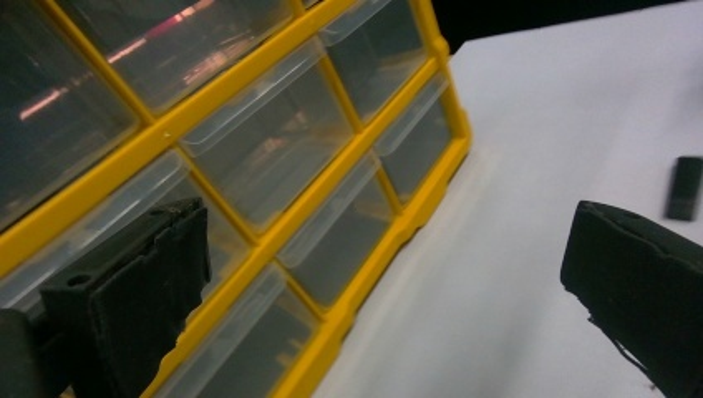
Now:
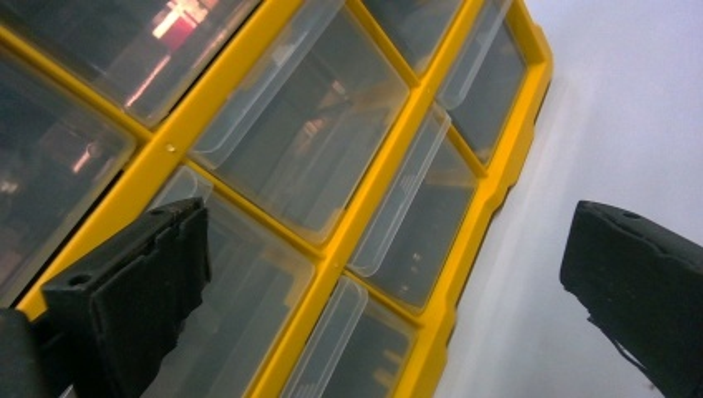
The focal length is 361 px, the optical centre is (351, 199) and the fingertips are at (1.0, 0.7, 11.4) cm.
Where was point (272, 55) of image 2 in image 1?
[256, 86]
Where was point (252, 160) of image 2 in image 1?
[223, 157]
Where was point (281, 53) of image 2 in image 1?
[262, 86]
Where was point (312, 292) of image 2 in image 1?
[242, 270]
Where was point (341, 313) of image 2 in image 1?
[262, 291]
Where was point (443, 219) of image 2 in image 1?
[360, 241]
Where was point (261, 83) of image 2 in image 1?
[243, 104]
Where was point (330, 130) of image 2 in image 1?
[287, 149]
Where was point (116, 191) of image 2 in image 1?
[115, 158]
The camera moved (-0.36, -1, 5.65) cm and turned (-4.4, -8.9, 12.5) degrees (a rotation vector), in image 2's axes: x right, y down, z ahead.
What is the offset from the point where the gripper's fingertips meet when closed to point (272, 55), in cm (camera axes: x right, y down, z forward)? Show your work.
Same point in image 1: (256, 86)
Lens distortion: small
Without the rotation = (256, 86) rotated by (4.4, 8.9, -12.5) degrees = (287, 77)
Parallax in y = 77 - 55 = 22 px
Pixels from centre = 77 - 199 = -122 px
Depth = (focal length × move down - pixels from centre × move ahead) / parallax = (361 × (-1) - (-122) × 5.65) / 22 = (-361 - (-689.3)) / 22 = 328.3 / 22 = 14.9 cm
Right of the camera = (x - centre x) × depth / focal length = (272 - 351) × 14.9 / 361 = -3.3 cm
Down from the camera = (y - centre y) × depth / focal length = (55 - 199) × 14.9 / 361 = -5.9 cm
From the fingertips = (right, down, depth) - fingertips = (-3.3, -5.9, 14.9) - (1.0, 0.7, 11.4) = (-4.3, -6.6, 3.5) cm
Between the fingers? no
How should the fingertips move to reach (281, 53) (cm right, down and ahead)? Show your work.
Same point in image 1: (262, 86)
Lens distortion: small
Without the rotation = (262, 86) rotated by (4.4, 8.9, -12.5) degrees = (293, 75)
Parallax in y = 75 - 53 = 22 px
Pixels from centre = 75 - 199 = -124 px
Depth = (focal length × move down - pixels from centre × move ahead) / parallax = (361 × (-1) - (-124) × 5.65) / 22 = (-361 - (-700.6)) / 22 = 339.6 / 22 = 15.4 cm
Right of the camera = (x - centre x) × depth / focal length = (281 - 351) × 15.4 / 361 = -3.0 cm
Down from the camera = (y - centre y) × depth / focal length = (53 - 199) × 15.4 / 361 = -6.2 cm
From the fingertips = (right, down, depth) - fingertips = (-3.0, -6.2, 15.4) - (1.0, 0.7, 11.4) = (-4.0, -6.9, 4.0) cm
Between the fingers? no
